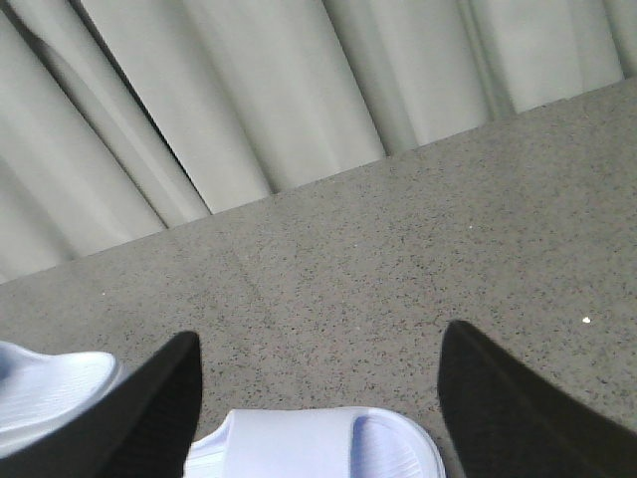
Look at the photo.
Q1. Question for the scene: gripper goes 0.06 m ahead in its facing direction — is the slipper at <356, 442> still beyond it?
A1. Yes.

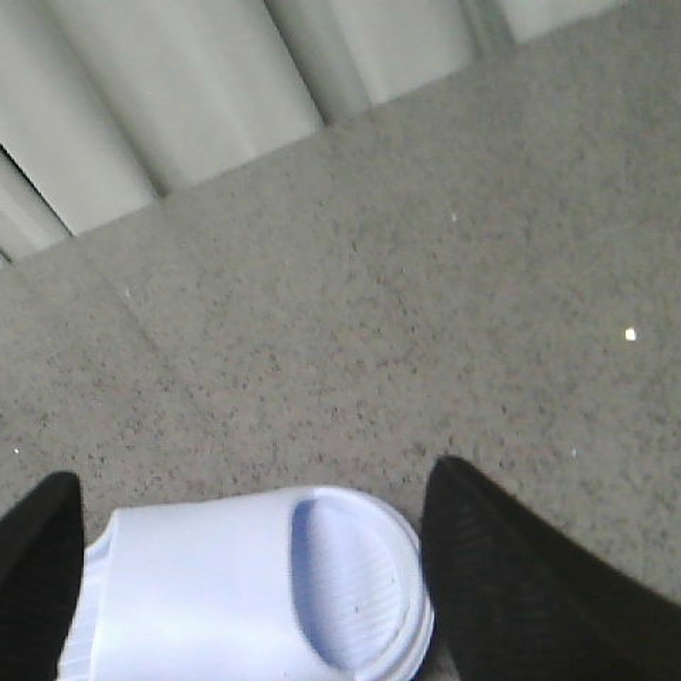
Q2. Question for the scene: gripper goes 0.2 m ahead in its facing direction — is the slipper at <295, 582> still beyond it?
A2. No.

